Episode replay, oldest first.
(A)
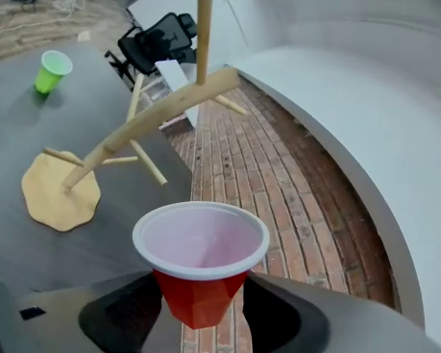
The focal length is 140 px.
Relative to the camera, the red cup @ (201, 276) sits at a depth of 4.8 cm.
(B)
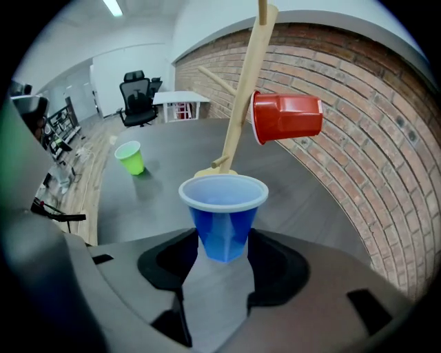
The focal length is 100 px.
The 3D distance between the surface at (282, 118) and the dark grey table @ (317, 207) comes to 38.9 cm.
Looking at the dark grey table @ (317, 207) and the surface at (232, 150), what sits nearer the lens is the surface at (232, 150).
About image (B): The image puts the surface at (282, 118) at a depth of 9.7 cm.
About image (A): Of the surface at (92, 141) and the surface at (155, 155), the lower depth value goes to the surface at (92, 141).
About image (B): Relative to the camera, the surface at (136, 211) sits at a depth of 20.2 cm.
